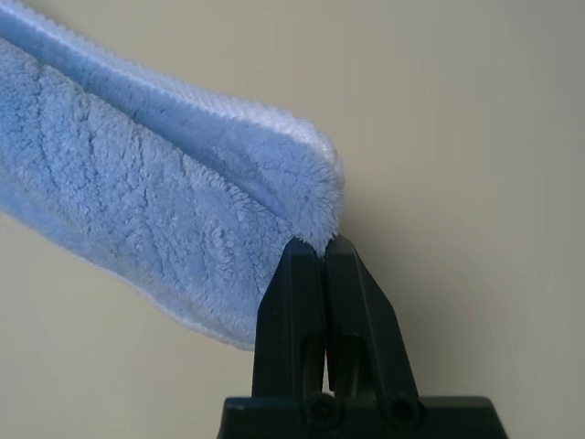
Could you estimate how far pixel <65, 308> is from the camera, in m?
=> Roughly 0.249m.
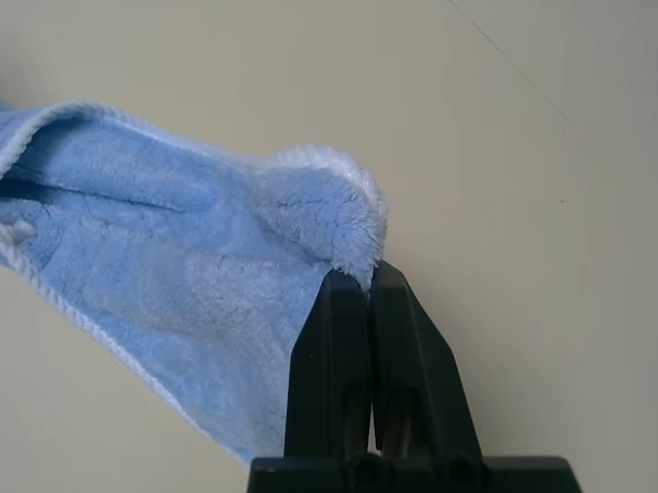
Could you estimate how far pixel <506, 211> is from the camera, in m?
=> Roughly 0.333m.
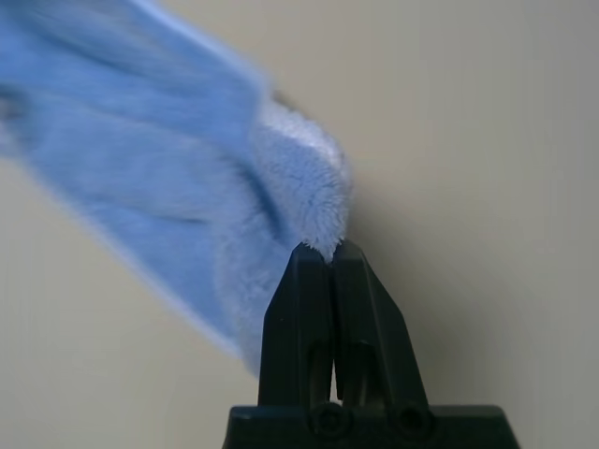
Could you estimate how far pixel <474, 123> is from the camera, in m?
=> Roughly 0.238m.
